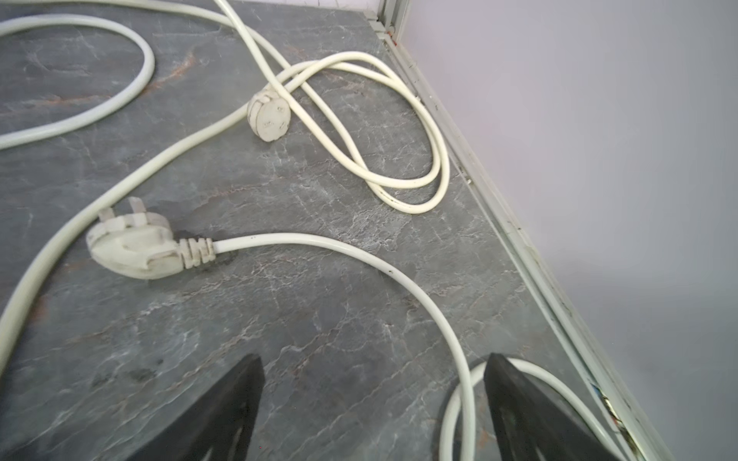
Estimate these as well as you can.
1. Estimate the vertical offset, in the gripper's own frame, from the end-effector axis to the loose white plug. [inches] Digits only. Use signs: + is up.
0.6
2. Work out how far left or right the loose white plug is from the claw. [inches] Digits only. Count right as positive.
-4.9
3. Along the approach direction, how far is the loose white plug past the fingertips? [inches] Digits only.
2.2
